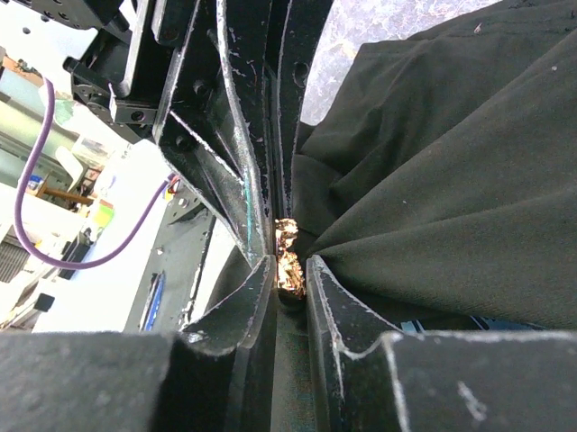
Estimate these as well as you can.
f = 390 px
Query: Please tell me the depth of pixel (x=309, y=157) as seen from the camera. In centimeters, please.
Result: 23.0 centimeters
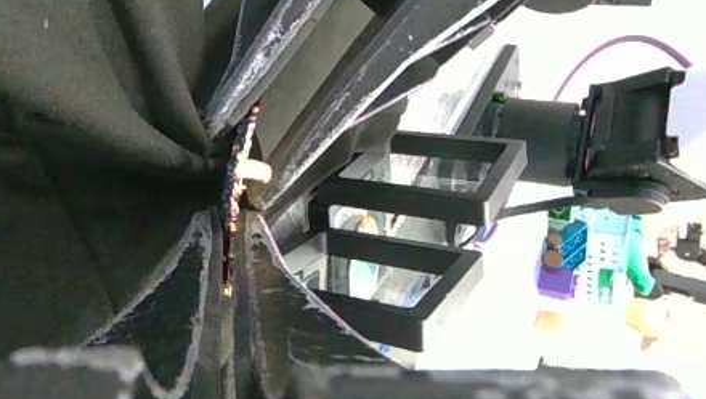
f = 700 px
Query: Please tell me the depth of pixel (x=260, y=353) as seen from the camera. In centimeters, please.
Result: 7.8 centimeters
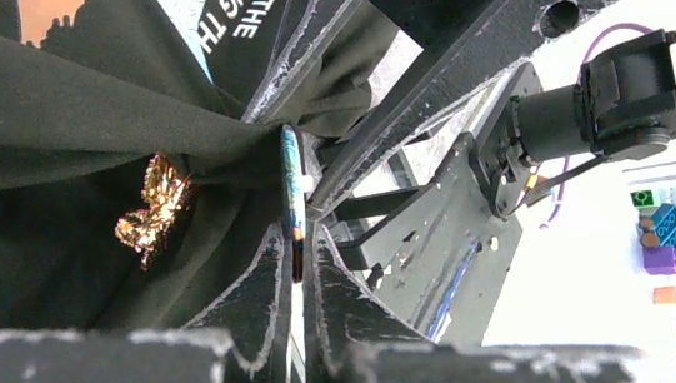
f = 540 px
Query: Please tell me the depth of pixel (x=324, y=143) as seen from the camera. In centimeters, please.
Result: 30.4 centimeters
